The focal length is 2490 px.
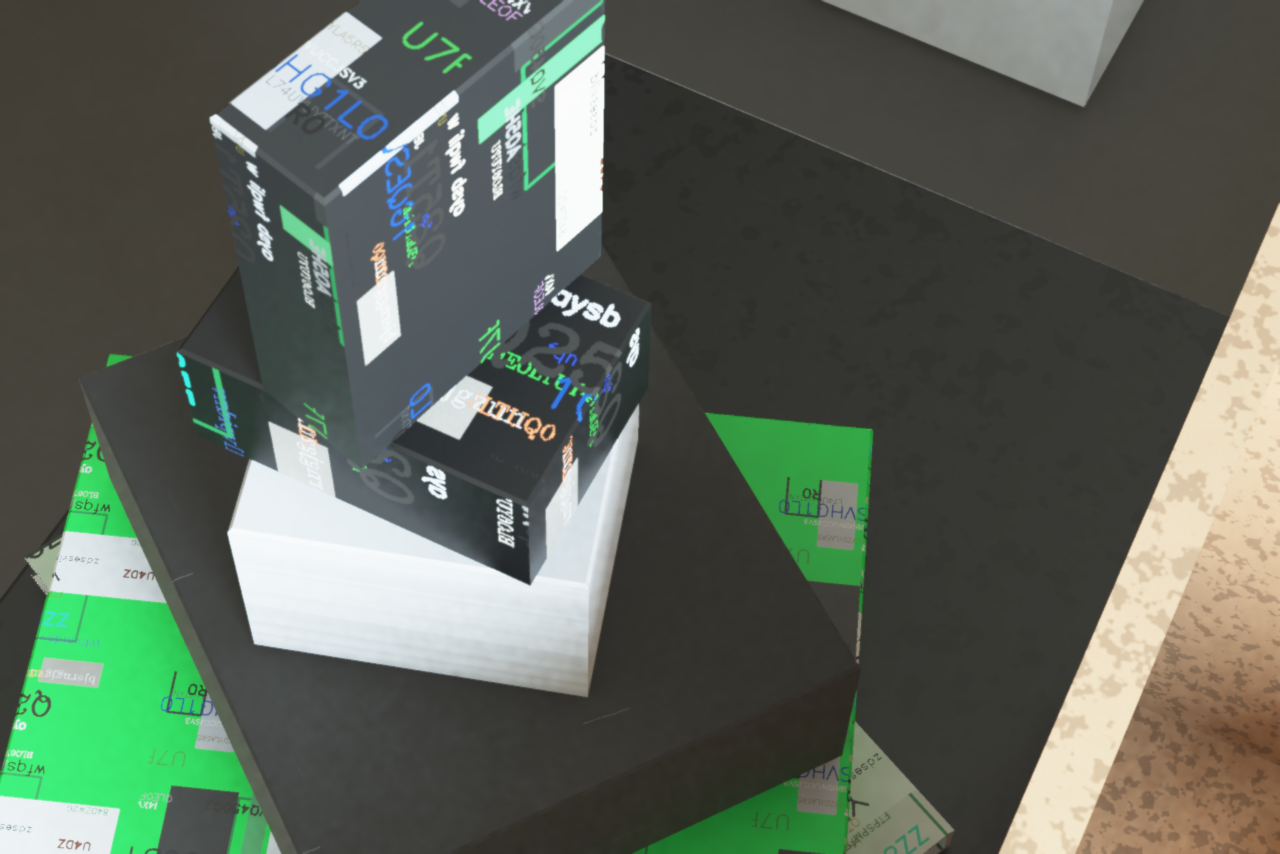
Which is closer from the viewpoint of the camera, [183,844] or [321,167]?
[321,167]

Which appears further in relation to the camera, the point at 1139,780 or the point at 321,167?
the point at 1139,780

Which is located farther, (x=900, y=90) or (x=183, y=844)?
(x=900, y=90)

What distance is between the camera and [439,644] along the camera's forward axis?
1.816 feet

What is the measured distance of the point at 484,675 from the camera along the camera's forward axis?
1.848 feet

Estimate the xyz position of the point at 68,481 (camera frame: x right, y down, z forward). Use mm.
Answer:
(-402, 38, 1752)

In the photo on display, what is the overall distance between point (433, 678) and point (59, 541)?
0.156m

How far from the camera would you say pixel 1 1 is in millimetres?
1985

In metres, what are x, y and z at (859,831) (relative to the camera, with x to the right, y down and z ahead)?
(0.056, 0.103, 0.634)

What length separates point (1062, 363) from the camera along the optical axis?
0.724 m

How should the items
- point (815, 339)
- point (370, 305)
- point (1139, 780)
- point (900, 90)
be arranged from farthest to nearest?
point (900, 90), point (815, 339), point (1139, 780), point (370, 305)

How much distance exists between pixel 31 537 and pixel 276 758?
1221 mm

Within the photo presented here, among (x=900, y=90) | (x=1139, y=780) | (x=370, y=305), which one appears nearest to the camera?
(x=370, y=305)

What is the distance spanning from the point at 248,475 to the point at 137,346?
131.4cm

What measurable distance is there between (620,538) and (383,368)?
0.417ft

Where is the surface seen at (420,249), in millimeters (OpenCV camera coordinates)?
(-40, -33, 456)

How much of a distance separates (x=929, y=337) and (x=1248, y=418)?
0.276m

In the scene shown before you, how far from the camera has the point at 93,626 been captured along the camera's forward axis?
627 mm

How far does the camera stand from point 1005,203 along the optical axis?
1900 mm

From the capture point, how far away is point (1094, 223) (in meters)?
1.891

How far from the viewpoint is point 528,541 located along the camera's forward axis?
0.502 metres

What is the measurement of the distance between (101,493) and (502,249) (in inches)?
8.11

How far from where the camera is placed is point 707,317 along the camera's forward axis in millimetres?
730
